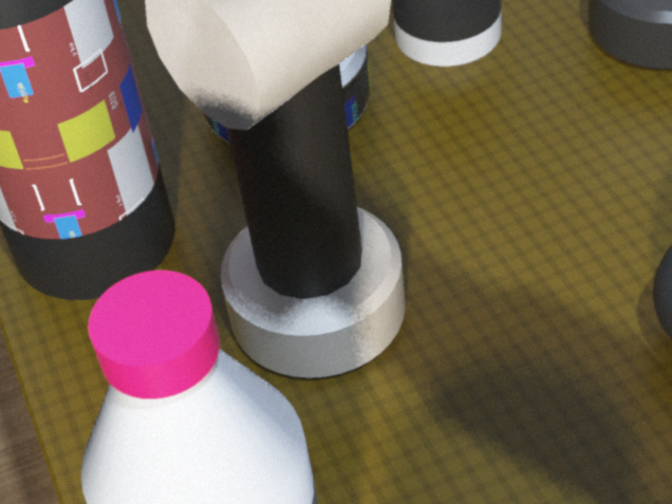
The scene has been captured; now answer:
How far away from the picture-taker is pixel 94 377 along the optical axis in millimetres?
559

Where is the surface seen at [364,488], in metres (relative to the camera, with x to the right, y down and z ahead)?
(0.011, 0.090, 0.509)

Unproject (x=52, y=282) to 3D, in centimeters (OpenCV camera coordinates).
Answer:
(-12.5, 1.4, 58.4)

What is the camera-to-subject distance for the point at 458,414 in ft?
1.732

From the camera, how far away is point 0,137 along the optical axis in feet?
1.707

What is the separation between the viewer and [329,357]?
21.02 inches

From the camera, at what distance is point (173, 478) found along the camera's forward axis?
33.2 cm

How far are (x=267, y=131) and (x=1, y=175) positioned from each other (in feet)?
0.442

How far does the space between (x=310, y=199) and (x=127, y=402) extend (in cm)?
17.8

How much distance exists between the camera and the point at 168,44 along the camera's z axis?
453 mm

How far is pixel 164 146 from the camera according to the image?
0.655 metres

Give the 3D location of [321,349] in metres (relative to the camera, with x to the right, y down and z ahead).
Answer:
(-0.006, 0.039, 0.529)

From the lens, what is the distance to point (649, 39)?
0.641 meters

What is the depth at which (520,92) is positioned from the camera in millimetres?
655

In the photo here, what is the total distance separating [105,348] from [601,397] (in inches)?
10.58
